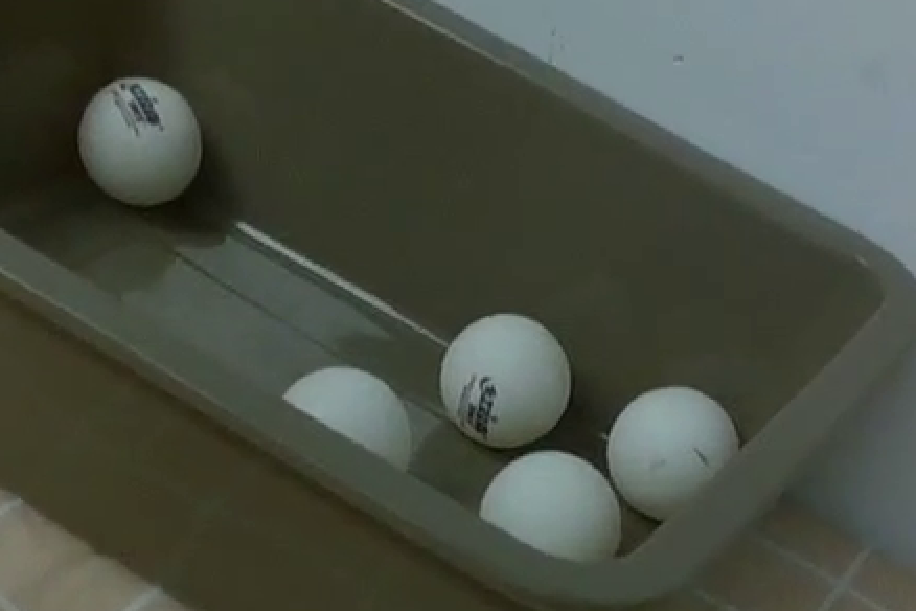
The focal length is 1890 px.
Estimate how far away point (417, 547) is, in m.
0.421
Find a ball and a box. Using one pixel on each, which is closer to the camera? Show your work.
Ball: pixel (139, 124), depth ≈ 60.9 cm
Box: pixel (82, 333), depth ≈ 42.4 cm
Compare the depths: 42.4 < 60.9
Answer: box
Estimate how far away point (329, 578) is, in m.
0.449
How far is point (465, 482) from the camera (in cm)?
56.9
